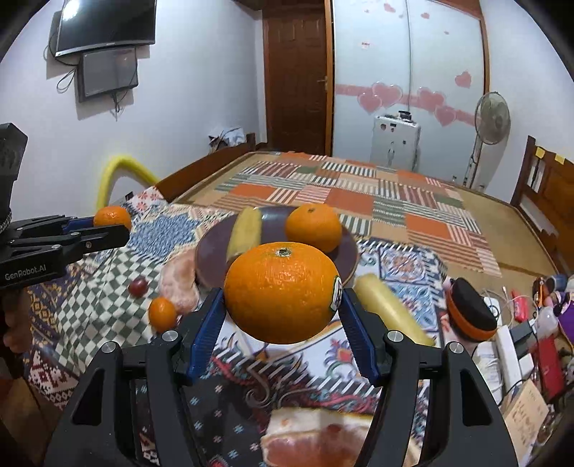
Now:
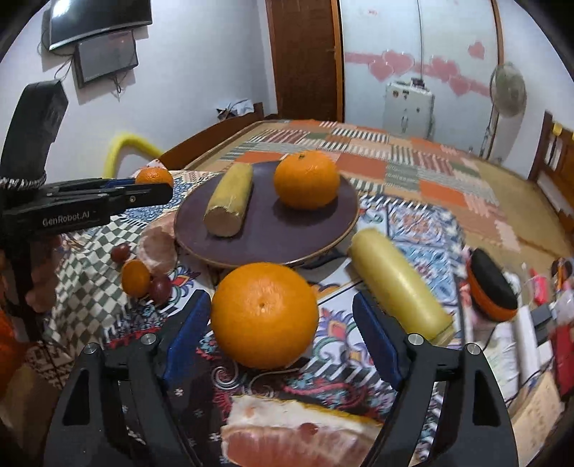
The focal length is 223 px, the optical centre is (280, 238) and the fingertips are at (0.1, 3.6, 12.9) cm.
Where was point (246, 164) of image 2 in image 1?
[255, 209]
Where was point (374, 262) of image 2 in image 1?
[370, 300]
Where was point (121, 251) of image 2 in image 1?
[138, 285]
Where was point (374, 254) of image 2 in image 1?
[370, 294]
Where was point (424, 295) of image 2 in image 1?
[411, 325]
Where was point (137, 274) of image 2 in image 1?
[164, 309]
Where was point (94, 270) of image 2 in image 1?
[110, 301]
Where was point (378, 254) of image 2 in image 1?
[373, 294]
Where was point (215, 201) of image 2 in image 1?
[235, 247]
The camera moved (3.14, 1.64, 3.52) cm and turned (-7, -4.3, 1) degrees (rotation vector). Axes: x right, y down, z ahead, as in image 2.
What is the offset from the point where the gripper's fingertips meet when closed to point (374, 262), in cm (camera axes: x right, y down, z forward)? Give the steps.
In image 1: (370, 300)
Lens distortion: too large to triangulate
Depth by eye ≈ 14.9 cm
Right of the camera ≈ 6.7 cm
Down from the camera ≈ 1.7 cm
Offset = (right, down, depth) − fingertips = (6.7, 1.7, 14.9) − (0.1, 3.6, 12.9) = (6.6, -1.9, 2.0) cm
Would the fingertips close on that exact spot? no
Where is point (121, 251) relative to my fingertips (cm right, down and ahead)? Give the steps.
In image 1: (138, 285)
Lens distortion: too large to triangulate
Depth by eye ≈ 20.7 cm
Right of the camera ≈ -18.3 cm
Down from the camera ≈ 1.5 cm
Offset = (right, down, depth) − fingertips = (-18.3, 1.5, 20.7) − (0.1, 3.6, 12.9) = (-18.4, -2.1, 7.8) cm
Would the fingertips close on that exact spot? no
